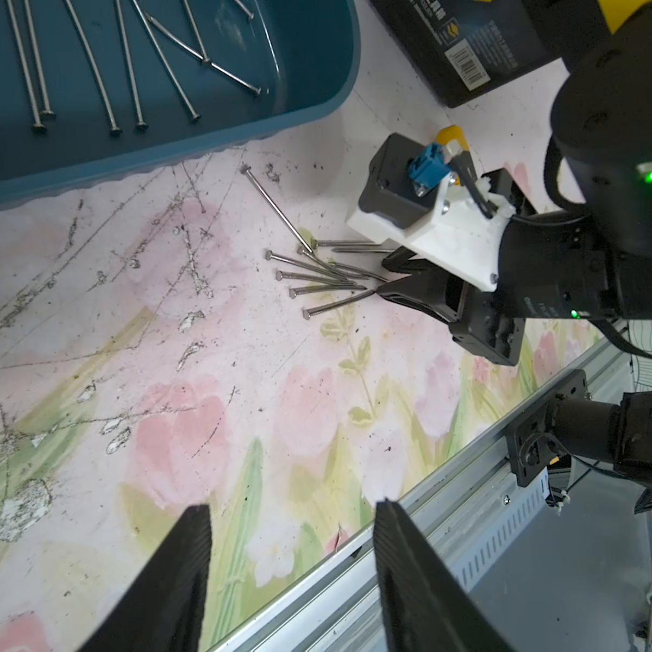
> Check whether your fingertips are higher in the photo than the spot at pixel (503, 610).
yes
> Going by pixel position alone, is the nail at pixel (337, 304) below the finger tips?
no
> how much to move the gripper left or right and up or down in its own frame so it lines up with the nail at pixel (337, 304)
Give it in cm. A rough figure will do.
4 to the right, 3 down
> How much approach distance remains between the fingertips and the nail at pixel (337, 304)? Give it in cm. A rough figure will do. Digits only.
20
